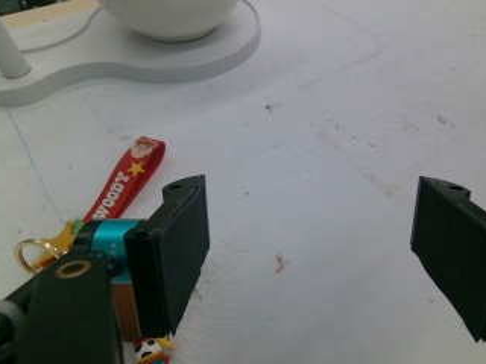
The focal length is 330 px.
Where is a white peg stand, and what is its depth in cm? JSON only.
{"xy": [108, 52], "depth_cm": 28.7}
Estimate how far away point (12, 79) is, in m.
0.258
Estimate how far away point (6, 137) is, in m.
0.236
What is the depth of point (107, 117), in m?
0.255
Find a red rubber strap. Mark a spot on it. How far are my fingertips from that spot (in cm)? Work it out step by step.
Where the fingertips would meet: at (309, 200), depth ≈ 11.2 cm
Red rubber strap: at (138, 163), depth ≈ 20.9 cm
Forward = object depth − fingertip depth = 20.9 − 11.2 = 9.7 cm
Right of the fingertips ≈ -9.9 cm
Down from the fingertips ≈ -1.8 cm
Straight-line distance = √(forward² + right² + down²) = √(9.7² + (-9.9)² + (-1.8)²) = 14.0 cm
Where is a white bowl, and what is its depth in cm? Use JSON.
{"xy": [173, 20], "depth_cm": 26.5}
